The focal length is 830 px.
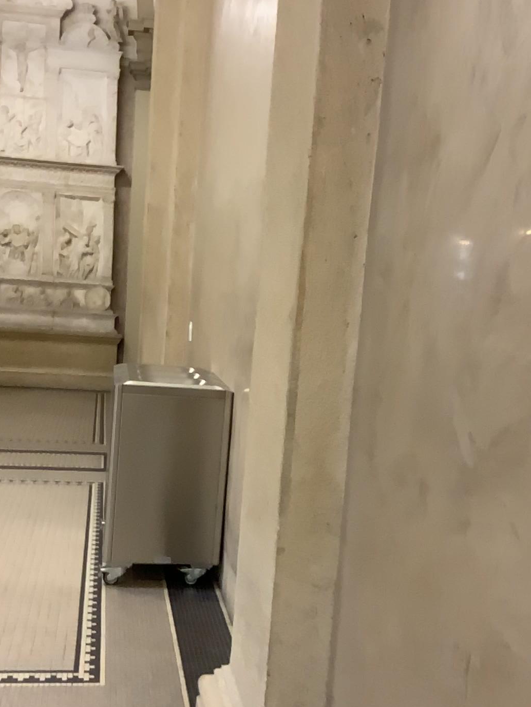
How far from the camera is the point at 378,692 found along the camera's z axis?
180cm

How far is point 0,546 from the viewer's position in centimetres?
439

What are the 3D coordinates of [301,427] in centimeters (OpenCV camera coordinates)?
(9, 19, 209)

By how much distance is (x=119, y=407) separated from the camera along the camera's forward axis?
12.7 ft

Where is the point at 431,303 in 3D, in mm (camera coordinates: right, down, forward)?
(330, -98, 1667)

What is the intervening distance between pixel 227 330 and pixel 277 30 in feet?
5.87

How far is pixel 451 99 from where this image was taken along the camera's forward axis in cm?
164

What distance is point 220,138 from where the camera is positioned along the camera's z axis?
4.45 m

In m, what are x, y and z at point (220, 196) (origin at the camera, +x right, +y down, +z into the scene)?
(-0.24, -0.82, 4.34)

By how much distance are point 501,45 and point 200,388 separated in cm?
266

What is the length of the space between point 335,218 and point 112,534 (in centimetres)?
241

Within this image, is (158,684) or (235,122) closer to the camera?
(158,684)

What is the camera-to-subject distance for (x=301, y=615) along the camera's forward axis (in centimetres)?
214

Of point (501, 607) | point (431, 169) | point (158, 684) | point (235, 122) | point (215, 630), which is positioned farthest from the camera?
point (235, 122)

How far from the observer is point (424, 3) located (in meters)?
1.81

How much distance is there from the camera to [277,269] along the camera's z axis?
220cm

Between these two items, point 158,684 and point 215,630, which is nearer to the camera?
point 158,684

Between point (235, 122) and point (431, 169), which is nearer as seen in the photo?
point (431, 169)

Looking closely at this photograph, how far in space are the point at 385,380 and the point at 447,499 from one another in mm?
439

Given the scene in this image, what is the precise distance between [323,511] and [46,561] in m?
2.53

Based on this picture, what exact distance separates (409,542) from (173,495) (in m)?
2.50

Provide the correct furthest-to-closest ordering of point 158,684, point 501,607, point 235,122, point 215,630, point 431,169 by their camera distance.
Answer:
1. point 235,122
2. point 215,630
3. point 158,684
4. point 431,169
5. point 501,607

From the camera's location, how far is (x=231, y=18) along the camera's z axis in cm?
441
